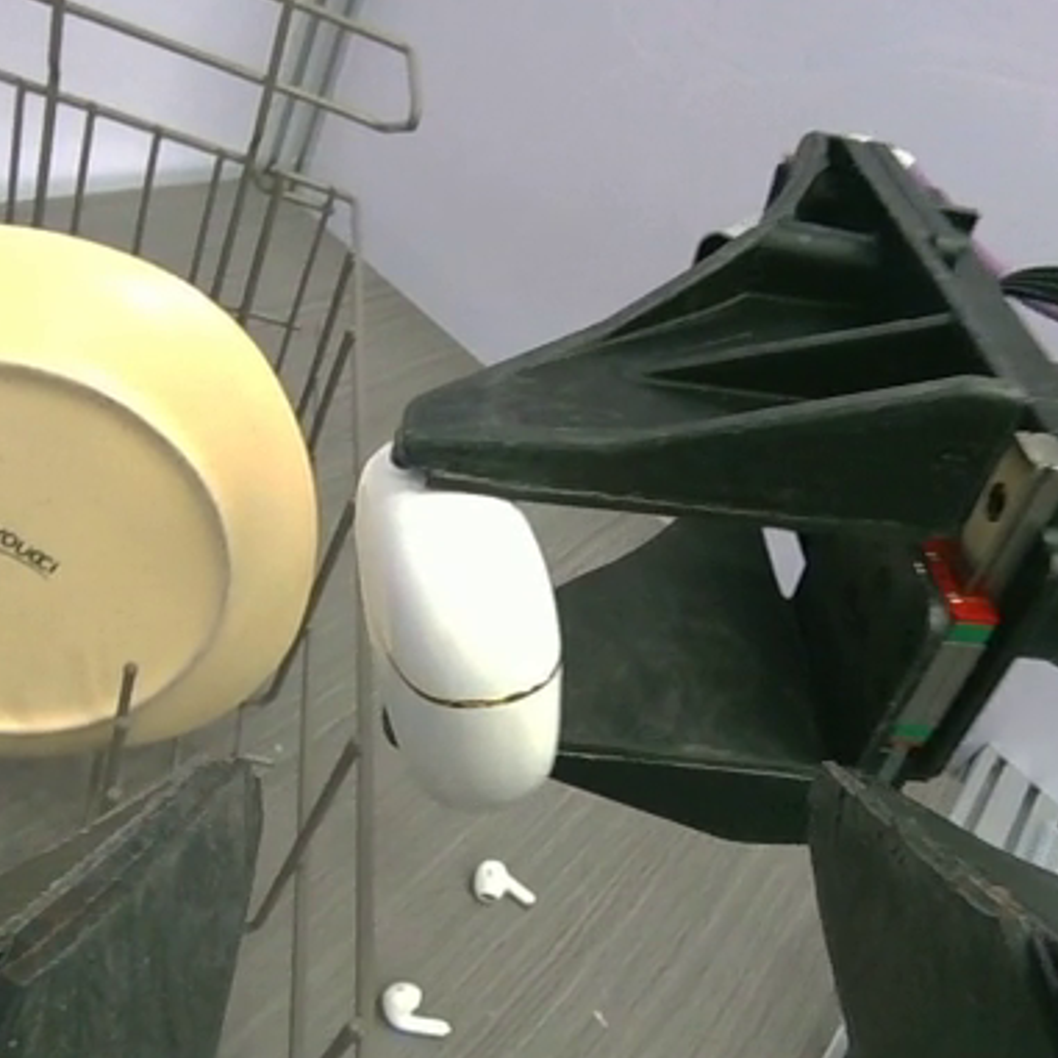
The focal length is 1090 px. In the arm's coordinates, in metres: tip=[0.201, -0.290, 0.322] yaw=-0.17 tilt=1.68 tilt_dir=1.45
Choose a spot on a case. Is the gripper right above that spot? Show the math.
Case: at (462, 631)
Where the gripper would land: (533, 792)
Offset right in the picture ≈ -0.019 m
Offset up in the picture ≈ 0.004 m
Picture right, in the arm's axes = (cos(yaw), sin(yaw)) = (cos(-0.17), sin(-0.17)) = (0.986, -0.169)
Picture up, in the arm's axes = (-sin(yaw), cos(yaw)) = (0.169, 0.986)
Move = offset right * picture right + offset up * picture up = -0.019 * (0.986, -0.169) + 0.004 * (0.169, 0.986) = (-0.018, 0.007) m
New position = tip + move = (0.201, -0.290) + (-0.018, 0.007) = (0.183, -0.283) m
Length of the move = sqrt((-0.018)^2 + 0.007^2) = 0.019 m
Lined up (within 0.02 m)? 0.019 < 0.02, so yes
